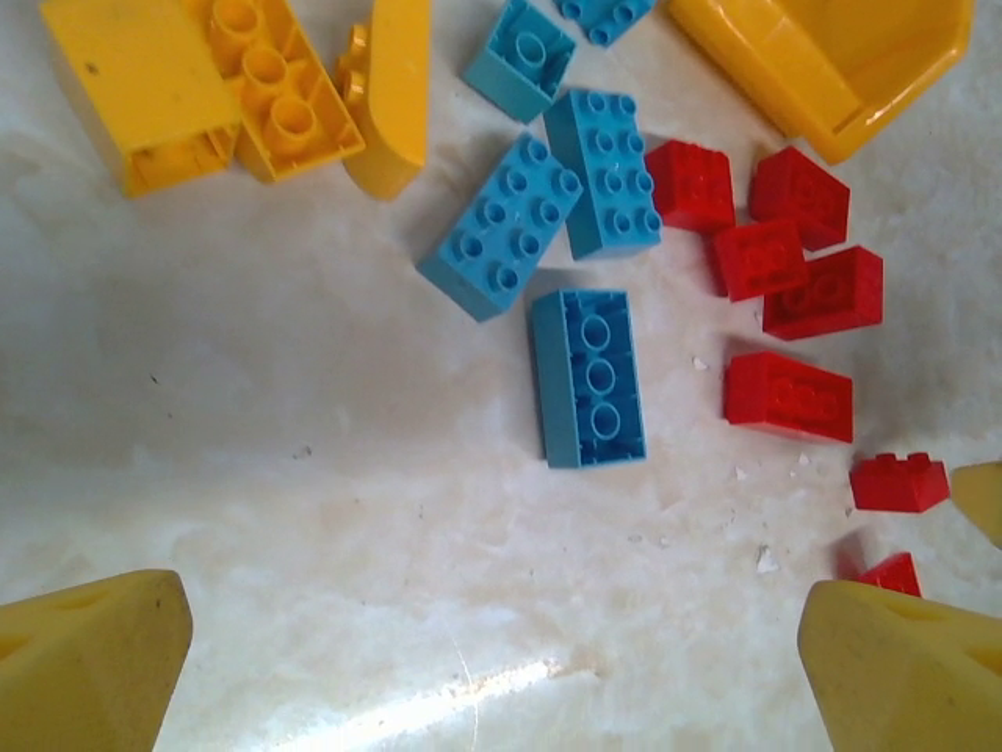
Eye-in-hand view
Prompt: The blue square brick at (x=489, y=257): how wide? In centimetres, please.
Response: 2.9 cm

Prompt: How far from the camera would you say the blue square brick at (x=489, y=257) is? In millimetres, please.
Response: 210 mm

